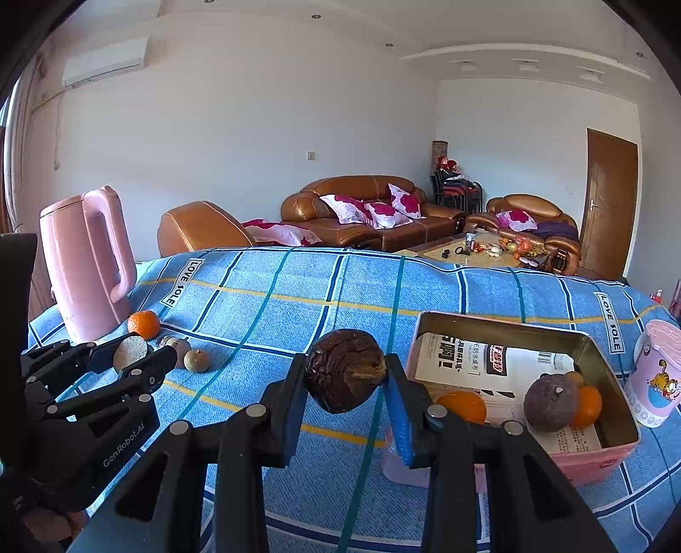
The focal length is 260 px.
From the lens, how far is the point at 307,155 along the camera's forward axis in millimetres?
2466

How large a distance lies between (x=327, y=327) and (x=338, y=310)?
0.082ft

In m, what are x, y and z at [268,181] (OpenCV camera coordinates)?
(-0.725, -1.078, 2.293)

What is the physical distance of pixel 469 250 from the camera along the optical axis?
61.90 inches

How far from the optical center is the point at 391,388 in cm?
9.7

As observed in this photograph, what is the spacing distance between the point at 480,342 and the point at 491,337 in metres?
0.014

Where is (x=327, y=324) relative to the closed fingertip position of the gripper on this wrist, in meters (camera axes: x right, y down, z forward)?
(-0.019, -0.001, 0.164)

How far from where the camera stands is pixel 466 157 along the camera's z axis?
3.504m

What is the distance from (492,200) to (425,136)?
1.515m

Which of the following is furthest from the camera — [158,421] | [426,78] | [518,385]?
[426,78]

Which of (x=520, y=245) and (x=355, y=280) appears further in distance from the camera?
(x=520, y=245)

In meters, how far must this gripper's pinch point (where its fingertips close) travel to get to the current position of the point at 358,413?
0.088

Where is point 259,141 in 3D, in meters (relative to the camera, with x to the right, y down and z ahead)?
(-0.789, -1.430, 2.070)

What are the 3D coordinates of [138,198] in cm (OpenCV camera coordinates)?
(-165.8, -77.1, 153.4)

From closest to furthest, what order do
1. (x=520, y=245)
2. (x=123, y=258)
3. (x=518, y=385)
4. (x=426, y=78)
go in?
(x=518, y=385) < (x=123, y=258) < (x=520, y=245) < (x=426, y=78)

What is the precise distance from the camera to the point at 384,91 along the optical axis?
275.4 cm

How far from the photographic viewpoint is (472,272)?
302 mm

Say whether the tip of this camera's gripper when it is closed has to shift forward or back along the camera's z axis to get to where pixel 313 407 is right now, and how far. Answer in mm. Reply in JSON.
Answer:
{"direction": "forward", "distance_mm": 68}

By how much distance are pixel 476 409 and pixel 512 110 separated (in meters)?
4.546

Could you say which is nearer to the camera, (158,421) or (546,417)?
(158,421)

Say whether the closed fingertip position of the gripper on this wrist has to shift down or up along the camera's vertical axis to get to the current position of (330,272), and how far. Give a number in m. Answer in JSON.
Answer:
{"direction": "up", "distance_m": 0.063}

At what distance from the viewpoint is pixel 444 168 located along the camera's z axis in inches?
135.73

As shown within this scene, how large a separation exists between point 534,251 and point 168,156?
3.040 m

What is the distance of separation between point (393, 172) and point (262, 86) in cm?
209.9

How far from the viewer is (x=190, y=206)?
1118mm

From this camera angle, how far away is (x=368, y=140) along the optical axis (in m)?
2.889
